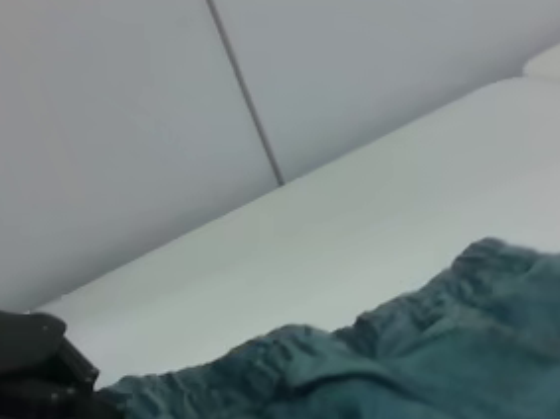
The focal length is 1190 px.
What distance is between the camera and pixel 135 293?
844 millimetres

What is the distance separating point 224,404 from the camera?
59.9 centimetres

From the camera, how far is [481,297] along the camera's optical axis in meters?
0.612

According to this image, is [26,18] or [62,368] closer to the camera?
[62,368]

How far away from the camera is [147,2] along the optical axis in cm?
87.4

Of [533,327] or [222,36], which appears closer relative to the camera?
[533,327]

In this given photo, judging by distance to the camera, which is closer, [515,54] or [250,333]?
[250,333]

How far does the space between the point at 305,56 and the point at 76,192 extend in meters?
0.203

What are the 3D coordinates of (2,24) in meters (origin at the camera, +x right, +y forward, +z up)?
(-0.193, 0.842, 0.129)

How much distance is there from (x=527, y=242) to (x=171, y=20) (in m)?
0.339

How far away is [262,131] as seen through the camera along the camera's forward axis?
930 millimetres

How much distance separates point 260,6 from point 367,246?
235 mm

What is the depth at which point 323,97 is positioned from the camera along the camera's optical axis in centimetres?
94.0

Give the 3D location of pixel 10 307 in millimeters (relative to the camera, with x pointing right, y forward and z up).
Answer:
(-205, 901, -74)

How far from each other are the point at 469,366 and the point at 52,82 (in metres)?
0.431

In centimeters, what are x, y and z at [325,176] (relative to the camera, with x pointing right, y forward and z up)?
(3.5, 92.3, 2.5)

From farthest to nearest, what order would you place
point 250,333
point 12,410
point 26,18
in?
1. point 26,18
2. point 250,333
3. point 12,410

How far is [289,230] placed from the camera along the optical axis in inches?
33.11

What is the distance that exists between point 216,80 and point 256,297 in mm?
218

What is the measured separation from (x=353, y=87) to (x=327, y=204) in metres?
0.129

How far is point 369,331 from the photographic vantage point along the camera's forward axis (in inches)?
24.53

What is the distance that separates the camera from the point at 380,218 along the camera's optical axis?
0.794m

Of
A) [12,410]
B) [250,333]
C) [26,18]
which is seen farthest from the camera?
[26,18]
